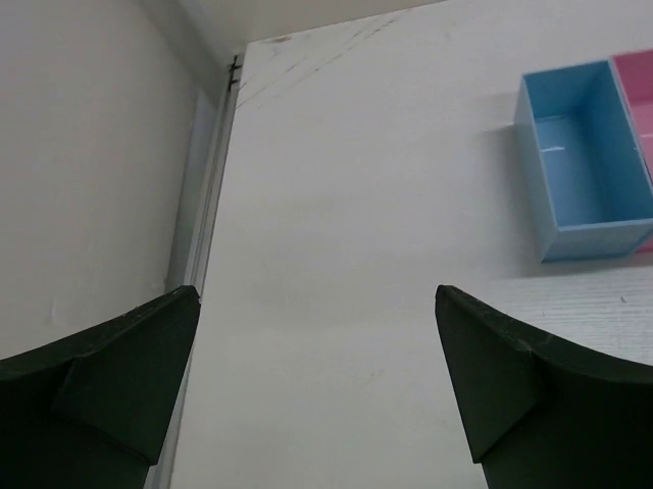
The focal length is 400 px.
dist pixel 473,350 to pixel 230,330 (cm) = 35.7
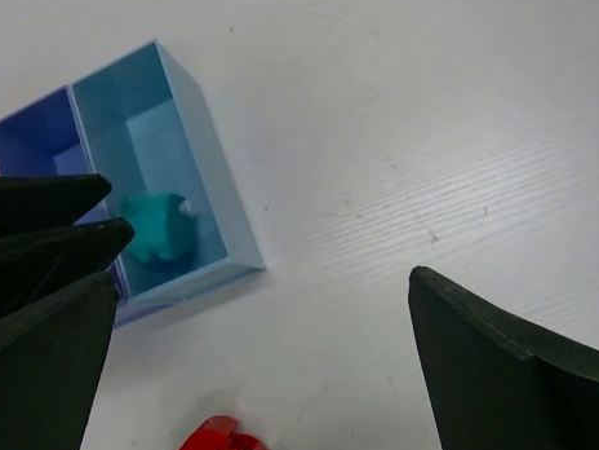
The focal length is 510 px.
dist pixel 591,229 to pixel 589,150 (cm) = 5.3
